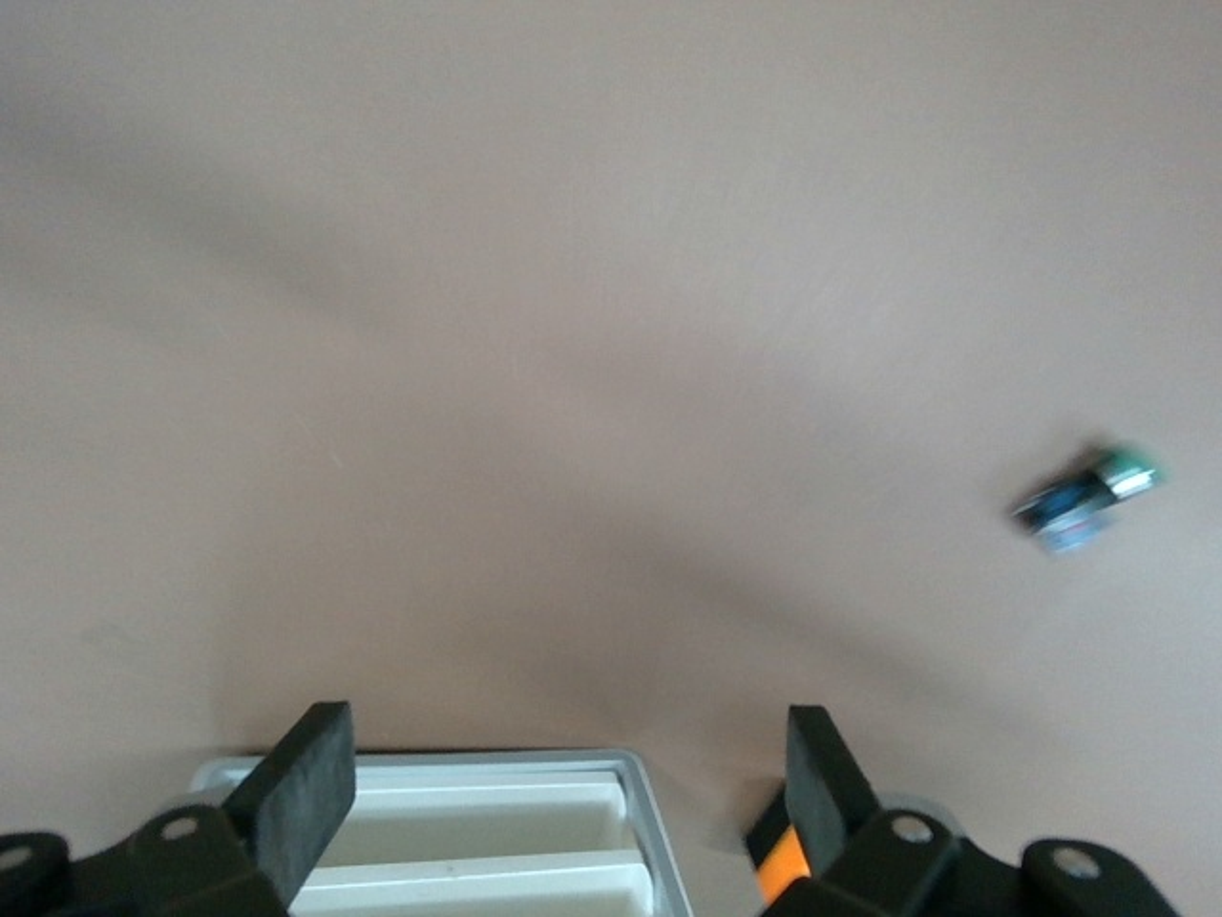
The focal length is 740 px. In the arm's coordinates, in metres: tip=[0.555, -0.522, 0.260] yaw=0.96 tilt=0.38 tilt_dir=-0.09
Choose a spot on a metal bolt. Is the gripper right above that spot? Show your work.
Metal bolt: pixel (1072, 860)
Going straight down, the gripper lands at: (501, 390)
Offset right in the image ≈ 0.057 m
Offset up in the image ≈ 0.036 m (as if seen from straight overhead; perspective puts the point's pixel below the landing spot)
Image right, in the arm's axes = (cos(yaw), sin(yaw)) = (cos(0.96), sin(0.96)) = (0.574, 0.819)
Image up, in the arm's axes = (-sin(yaw), cos(yaw)) = (-0.819, 0.574)
Move = offset right × image right + offset up × image up = 0.057 × (0.574, 0.819) + 0.036 × (-0.819, 0.574) = (0.003, 0.067) m
New position = tip + move = (0.555, -0.522) + (0.003, 0.067) = (0.558, -0.455) m
Length of the move = √(0.003² + 0.067²) = 0.067 m
Lined up (within 0.02 m)? 0.067 ≥ 0.02, so no
